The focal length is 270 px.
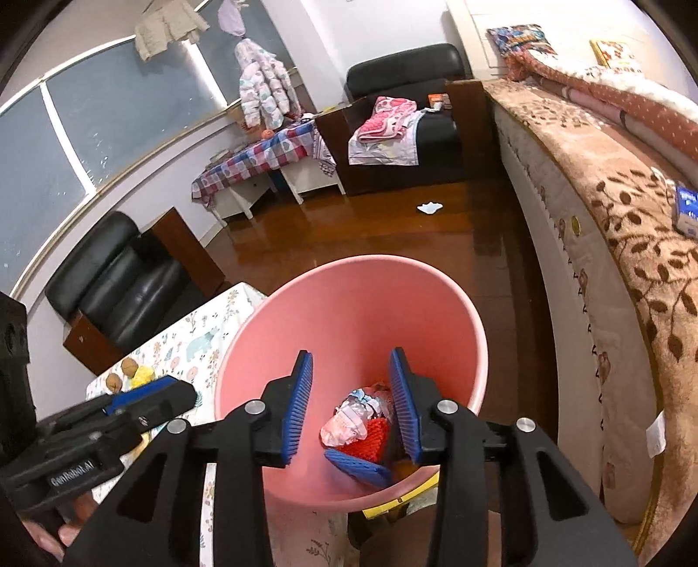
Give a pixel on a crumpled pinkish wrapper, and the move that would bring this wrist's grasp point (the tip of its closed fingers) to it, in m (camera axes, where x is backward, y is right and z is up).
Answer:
(349,421), offset (-0.174, -0.002, -0.129)

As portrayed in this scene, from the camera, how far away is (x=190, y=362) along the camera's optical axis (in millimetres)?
308

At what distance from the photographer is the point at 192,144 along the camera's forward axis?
1797 mm

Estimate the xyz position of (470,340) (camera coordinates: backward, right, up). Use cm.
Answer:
(-17.4, 8.4, -3.8)

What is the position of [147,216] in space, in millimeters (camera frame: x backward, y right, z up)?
(-1551, -1527, 529)

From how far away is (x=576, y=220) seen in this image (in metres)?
0.337

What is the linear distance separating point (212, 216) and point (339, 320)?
2.308m

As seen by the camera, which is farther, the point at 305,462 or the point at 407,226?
the point at 407,226

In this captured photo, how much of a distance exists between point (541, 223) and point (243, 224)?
6.724 feet

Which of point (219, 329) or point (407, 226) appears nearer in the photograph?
point (219, 329)

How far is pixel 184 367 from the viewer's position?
0.306 meters

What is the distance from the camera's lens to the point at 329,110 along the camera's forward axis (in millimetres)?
1412

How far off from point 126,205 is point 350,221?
1.636m

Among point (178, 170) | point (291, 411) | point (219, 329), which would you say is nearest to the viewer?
point (291, 411)

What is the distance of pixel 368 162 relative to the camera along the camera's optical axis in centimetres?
131.8

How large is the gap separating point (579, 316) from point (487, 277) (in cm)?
49.1

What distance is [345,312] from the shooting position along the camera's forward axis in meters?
0.299

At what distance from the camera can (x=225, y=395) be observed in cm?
20.4

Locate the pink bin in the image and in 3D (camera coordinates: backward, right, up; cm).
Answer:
[349,332], at (-31.5, -0.1, -5.3)
